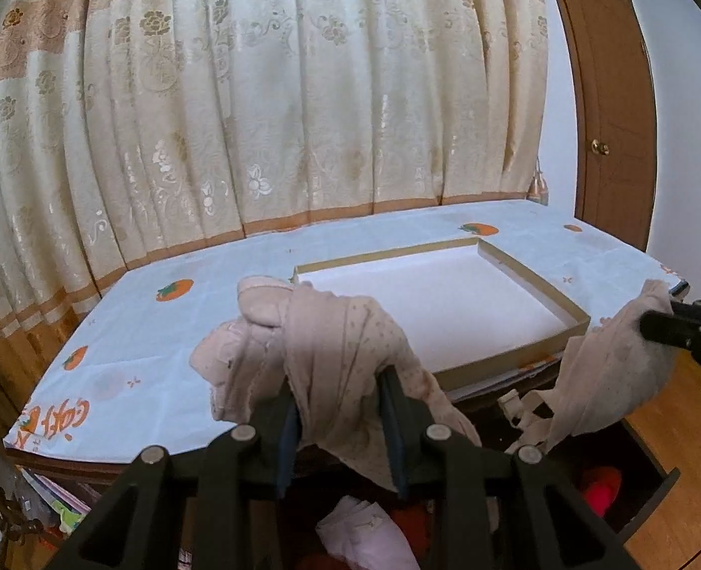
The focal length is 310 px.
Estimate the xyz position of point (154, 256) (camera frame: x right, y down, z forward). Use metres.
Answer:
(-0.488, -0.076, 0.649)

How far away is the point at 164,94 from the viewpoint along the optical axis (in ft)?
1.573

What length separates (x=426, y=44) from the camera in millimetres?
563

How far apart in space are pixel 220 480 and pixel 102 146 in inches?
29.73

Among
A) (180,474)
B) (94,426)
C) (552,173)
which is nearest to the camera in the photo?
(180,474)

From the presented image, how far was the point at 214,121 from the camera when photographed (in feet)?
1.774

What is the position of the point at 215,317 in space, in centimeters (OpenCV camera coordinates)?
(-18.6, 4.4, 39.2)

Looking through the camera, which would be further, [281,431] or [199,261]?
[199,261]

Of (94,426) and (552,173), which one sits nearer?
(94,426)

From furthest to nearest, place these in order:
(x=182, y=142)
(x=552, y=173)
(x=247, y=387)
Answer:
1. (x=552, y=173)
2. (x=182, y=142)
3. (x=247, y=387)

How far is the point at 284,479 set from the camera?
7.0 cm

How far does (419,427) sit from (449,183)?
2.515 ft

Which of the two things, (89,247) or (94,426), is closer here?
(94,426)

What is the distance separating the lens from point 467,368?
0.232 m

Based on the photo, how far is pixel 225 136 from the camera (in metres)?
0.575

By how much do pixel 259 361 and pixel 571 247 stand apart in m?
0.592

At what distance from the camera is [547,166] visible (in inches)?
32.02

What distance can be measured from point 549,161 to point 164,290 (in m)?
1.145

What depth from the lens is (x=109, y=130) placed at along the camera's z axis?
0.451 metres

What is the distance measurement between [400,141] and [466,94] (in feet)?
0.721

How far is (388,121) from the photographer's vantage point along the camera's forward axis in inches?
24.83

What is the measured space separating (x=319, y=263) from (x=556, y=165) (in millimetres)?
927

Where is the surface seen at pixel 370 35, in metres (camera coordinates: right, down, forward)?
(0.050, -0.570, 0.528)
